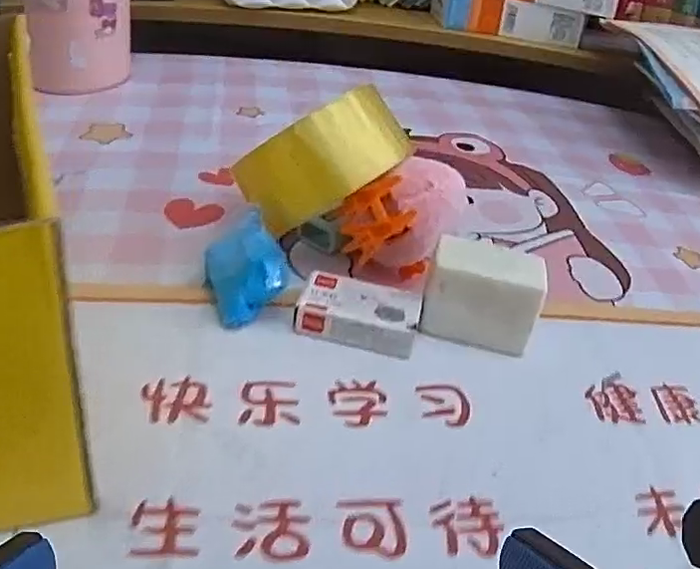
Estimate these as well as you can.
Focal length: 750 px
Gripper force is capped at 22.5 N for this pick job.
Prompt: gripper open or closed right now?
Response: Open

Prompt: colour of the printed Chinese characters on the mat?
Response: Red

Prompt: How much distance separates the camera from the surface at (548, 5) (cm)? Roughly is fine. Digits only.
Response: 67

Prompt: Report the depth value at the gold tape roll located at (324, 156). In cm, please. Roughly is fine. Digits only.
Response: 34

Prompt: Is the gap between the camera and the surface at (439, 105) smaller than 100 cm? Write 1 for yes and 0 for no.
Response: 1

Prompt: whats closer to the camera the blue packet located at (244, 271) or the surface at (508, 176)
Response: blue packet located at (244, 271)

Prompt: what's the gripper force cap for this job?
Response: The gripper force cap is 22.5 N.

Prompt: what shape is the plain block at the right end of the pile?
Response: It's a rectangular block.

